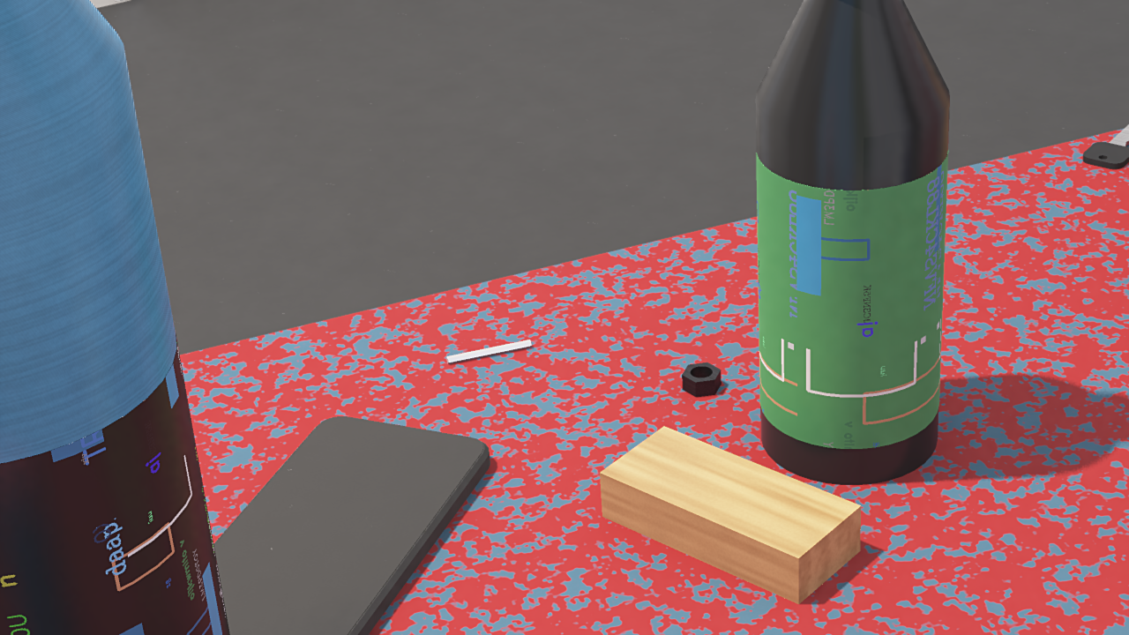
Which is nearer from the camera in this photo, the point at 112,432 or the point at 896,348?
the point at 112,432

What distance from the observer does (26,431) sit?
1.529 feet

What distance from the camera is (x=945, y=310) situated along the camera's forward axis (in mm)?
806

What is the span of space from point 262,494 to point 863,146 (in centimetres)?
23.8

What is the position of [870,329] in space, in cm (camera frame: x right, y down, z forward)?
(10.0, 0.4, 67.7)

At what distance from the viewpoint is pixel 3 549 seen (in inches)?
18.84

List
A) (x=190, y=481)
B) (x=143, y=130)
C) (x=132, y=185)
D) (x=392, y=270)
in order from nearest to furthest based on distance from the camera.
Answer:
(x=132, y=185)
(x=190, y=481)
(x=392, y=270)
(x=143, y=130)

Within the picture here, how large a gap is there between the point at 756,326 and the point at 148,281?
1.194ft

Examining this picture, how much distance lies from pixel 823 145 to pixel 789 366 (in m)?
0.086

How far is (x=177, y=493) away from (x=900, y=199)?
0.263 metres

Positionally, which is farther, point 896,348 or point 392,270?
point 392,270

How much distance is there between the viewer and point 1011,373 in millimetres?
763

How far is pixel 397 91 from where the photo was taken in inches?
101.12

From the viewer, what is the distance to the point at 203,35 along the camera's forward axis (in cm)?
276.9

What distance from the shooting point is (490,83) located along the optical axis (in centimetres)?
257.2

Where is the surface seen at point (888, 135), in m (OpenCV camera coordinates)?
(0.101, -0.057, 0.643)

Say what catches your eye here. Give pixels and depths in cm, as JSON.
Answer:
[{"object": "block", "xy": [731, 513], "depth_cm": 66.7}]

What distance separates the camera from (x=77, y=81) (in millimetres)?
448
